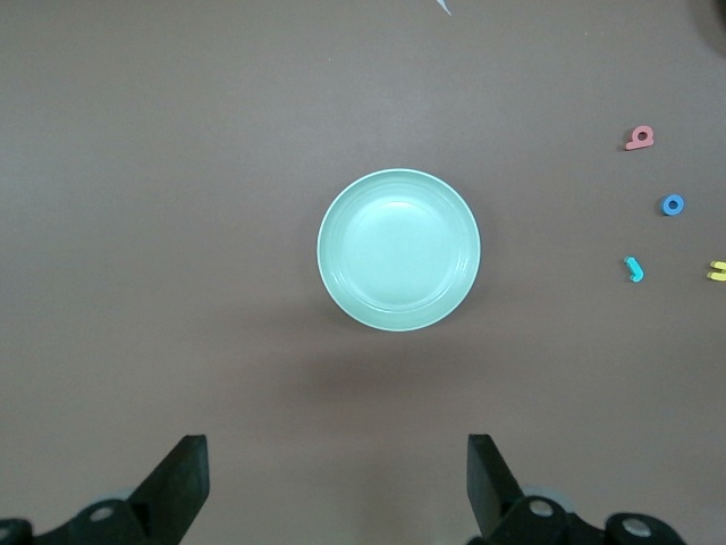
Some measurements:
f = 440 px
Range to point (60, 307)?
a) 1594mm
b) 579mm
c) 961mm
b)

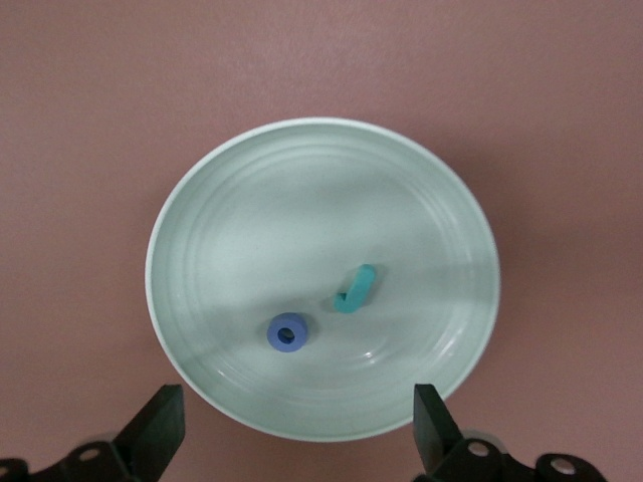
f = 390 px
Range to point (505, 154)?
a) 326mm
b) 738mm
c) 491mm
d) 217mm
d)

